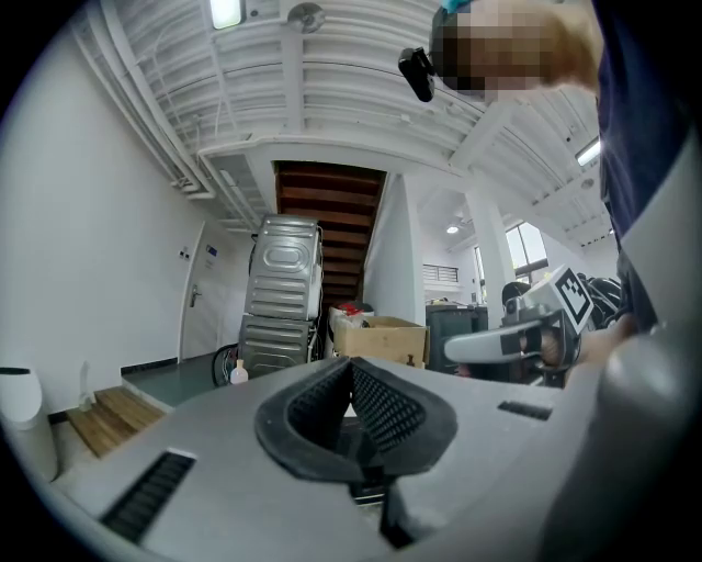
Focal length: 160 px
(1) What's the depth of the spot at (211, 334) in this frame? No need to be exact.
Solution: 233 cm, roughly.
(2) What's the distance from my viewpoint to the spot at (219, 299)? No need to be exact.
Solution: About 259 cm from the camera.
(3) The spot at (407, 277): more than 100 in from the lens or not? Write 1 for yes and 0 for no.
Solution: 0
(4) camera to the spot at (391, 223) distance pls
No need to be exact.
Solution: It's about 189 cm away.
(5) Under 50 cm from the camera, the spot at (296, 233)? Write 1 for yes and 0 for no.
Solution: 0
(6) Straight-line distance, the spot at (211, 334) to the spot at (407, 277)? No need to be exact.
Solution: Straight line: 326 cm.
